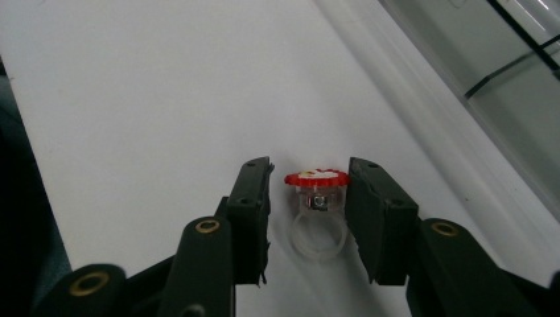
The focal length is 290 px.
**Question:** Who is nearer to the camera, pixel (388, 217) or pixel (519, 118)?
Options: pixel (388, 217) | pixel (519, 118)
**Answer:** pixel (388, 217)

**Question:** Report the depth value at pixel (480, 266).
Options: 31 mm | 53 mm
**Answer:** 53 mm

**Question:** What is the true 3D distance from pixel (388, 217) to pixel (400, 151)?
Options: 12 mm | 26 mm | 55 mm
**Answer:** 55 mm

**Question:** What's the as-the-crow-flies distance from pixel (214, 221) to pixel (480, 266)?
Options: 98 mm | 56 mm | 31 mm | 18 mm
**Answer:** 56 mm

**Question:** dist pixel (140, 31) to pixel (472, 211)?
Options: 169 mm | 94 mm
**Answer:** 169 mm

**Question:** For this image, is pixel (472, 211) less than 230 mm away from the camera?
Options: No | Yes
**Answer:** Yes

**Question:** Pixel (214, 221) or pixel (400, 151): which one is farther away from the camera?
Options: pixel (214, 221) | pixel (400, 151)
**Answer:** pixel (400, 151)

